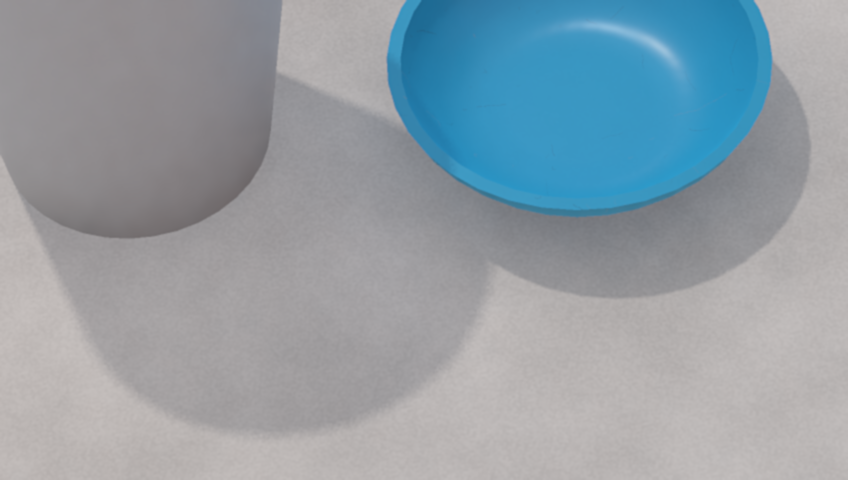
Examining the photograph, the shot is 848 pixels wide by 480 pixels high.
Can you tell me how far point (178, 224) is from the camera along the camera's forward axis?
73.5 cm

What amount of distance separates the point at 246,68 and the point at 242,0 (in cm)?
2.6

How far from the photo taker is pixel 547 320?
71.9 centimetres

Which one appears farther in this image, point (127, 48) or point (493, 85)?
point (493, 85)

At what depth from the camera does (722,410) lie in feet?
2.306

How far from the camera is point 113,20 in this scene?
66.5 centimetres

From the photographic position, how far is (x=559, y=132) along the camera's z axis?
74.4 cm

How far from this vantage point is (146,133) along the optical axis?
70.1cm

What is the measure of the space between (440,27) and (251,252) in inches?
2.61

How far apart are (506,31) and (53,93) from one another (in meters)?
0.118

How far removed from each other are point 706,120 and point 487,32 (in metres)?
0.054

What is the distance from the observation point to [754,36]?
73.8 centimetres

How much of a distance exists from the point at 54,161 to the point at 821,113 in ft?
0.547

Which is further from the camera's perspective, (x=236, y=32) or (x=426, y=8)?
(x=426, y=8)

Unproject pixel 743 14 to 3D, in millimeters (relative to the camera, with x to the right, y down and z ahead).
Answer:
(69, -48, 743)

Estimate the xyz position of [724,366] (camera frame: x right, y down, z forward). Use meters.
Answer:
(0.062, 0.026, 0.710)

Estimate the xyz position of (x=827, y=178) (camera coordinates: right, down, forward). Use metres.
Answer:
(0.086, -0.013, 0.738)

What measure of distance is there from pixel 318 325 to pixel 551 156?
64 mm

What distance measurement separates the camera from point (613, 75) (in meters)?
0.753

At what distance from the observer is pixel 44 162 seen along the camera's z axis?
71.6 centimetres
